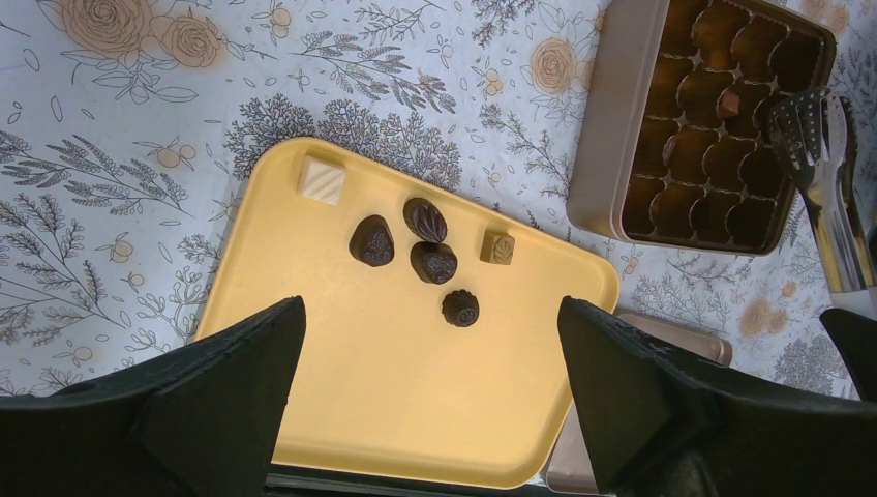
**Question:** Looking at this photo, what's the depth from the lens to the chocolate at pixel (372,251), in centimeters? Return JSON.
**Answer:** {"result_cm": 29.7}

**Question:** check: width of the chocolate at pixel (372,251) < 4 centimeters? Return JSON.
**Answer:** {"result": true}

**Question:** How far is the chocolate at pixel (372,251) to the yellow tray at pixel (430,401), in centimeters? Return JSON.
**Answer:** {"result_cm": 13.9}

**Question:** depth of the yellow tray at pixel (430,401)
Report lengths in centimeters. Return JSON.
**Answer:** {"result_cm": 35.6}

